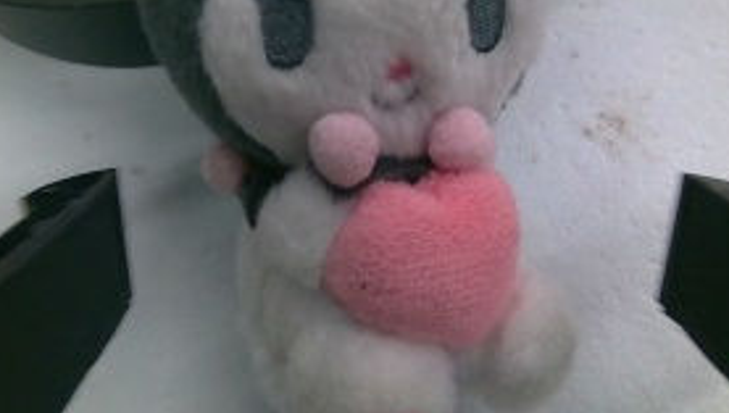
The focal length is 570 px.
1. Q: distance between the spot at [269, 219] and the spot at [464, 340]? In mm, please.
~32 mm
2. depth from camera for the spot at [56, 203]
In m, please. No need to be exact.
~0.08 m
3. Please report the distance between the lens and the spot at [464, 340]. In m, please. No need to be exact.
~0.08 m
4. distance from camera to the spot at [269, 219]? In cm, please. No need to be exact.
~8 cm
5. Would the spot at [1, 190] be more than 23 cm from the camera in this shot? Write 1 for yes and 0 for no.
0
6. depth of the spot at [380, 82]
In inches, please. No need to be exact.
~3 in
